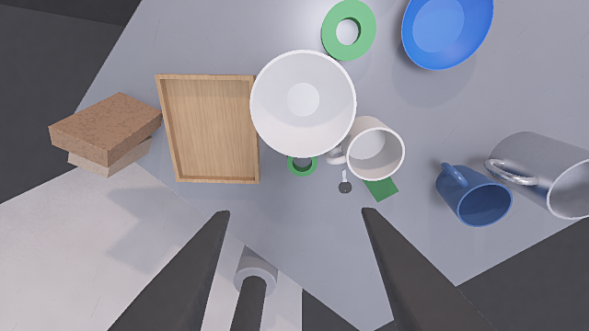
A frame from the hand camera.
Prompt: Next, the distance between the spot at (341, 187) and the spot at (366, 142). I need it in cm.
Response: 8.8 cm.

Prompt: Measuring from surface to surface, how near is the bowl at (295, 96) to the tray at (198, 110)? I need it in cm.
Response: 2.8 cm.

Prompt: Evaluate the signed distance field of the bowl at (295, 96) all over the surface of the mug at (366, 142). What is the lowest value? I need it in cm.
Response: 1.0 cm.

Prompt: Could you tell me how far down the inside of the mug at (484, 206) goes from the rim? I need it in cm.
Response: 7.3 cm.

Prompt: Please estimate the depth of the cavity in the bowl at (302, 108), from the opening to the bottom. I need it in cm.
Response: 6.8 cm.

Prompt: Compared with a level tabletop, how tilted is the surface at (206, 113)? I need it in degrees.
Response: 0°.

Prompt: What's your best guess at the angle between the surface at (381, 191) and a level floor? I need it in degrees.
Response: 0°.

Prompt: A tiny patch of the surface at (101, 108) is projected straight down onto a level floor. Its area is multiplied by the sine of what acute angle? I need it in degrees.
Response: 14°.

